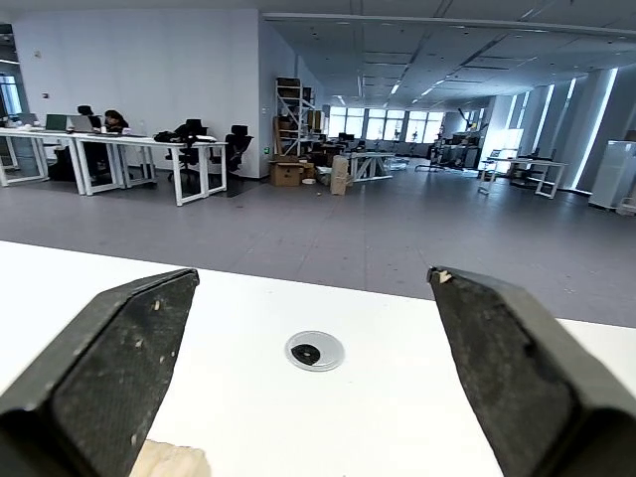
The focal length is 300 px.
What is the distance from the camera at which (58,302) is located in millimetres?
347

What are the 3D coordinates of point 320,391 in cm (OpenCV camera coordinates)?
(0.6, 11.3, 25.7)

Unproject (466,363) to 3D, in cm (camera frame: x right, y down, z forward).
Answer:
(3.9, 2.7, 7.8)

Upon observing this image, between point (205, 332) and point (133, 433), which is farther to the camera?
point (205, 332)

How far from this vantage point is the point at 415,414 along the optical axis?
241mm

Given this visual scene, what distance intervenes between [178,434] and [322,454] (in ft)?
0.33

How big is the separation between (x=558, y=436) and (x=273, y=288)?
0.37 meters

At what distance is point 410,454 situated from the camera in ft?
0.69

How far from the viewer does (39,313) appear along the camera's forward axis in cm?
32.7

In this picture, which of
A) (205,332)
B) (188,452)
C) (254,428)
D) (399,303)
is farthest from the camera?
(399,303)

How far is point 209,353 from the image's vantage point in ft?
0.95

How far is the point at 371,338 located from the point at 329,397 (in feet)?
0.30

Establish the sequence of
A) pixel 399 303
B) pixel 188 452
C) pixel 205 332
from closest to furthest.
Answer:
pixel 188 452 < pixel 205 332 < pixel 399 303

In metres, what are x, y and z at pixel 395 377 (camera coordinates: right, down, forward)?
(0.074, 0.109, 0.277)

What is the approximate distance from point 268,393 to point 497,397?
0.713ft

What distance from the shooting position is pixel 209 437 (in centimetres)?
21.3

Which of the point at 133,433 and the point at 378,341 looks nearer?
the point at 133,433

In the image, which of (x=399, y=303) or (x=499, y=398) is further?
(x=399, y=303)

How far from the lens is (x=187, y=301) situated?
9.2 centimetres

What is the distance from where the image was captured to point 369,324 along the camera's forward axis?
348mm

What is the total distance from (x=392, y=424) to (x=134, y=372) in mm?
218

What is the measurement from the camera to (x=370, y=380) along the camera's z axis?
27.1cm

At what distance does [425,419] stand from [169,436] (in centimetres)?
19.1
